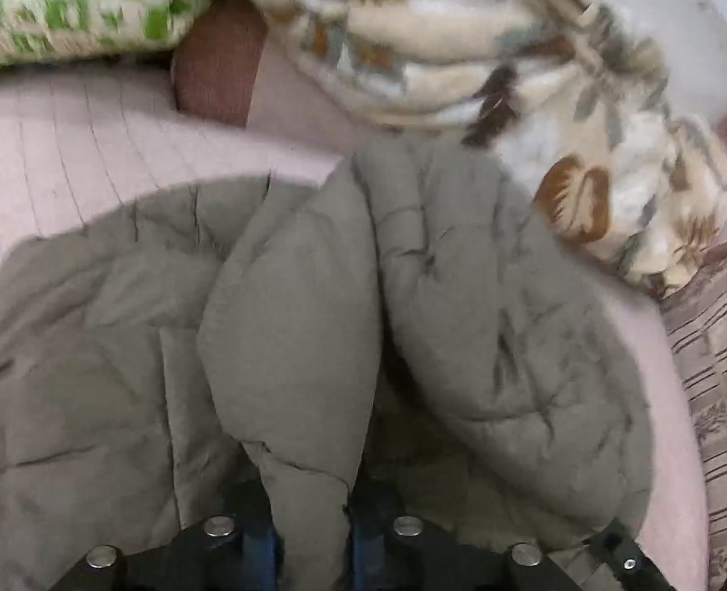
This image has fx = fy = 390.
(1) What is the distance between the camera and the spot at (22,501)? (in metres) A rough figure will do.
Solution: Its depth is about 0.08 m.
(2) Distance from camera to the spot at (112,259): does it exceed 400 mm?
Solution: No.
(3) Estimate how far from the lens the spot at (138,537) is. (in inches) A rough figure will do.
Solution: Close to 4 in.
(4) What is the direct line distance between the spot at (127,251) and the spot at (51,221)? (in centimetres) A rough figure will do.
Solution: Somewhere around 13 cm.
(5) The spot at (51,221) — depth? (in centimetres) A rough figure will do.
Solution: 21 cm, roughly.
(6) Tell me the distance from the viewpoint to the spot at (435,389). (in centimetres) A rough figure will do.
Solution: I'd estimate 12 cm.
